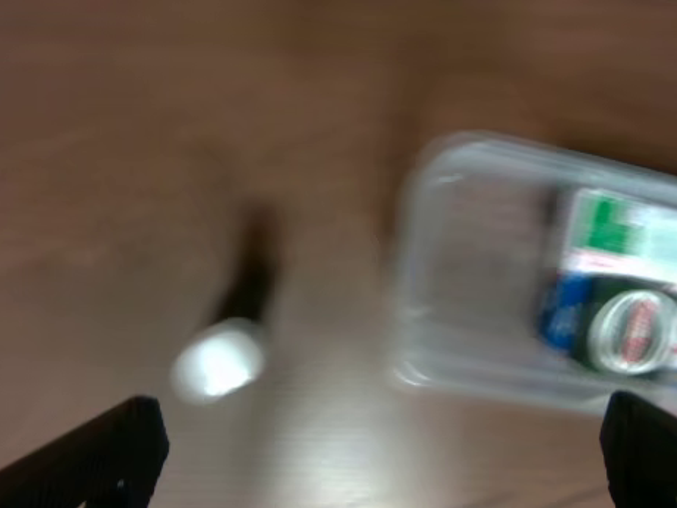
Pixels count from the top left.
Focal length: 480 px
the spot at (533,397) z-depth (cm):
36
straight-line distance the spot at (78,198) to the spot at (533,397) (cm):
35
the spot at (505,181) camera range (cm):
33
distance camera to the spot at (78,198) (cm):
32
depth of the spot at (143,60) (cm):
31
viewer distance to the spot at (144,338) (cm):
33
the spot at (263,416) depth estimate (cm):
35
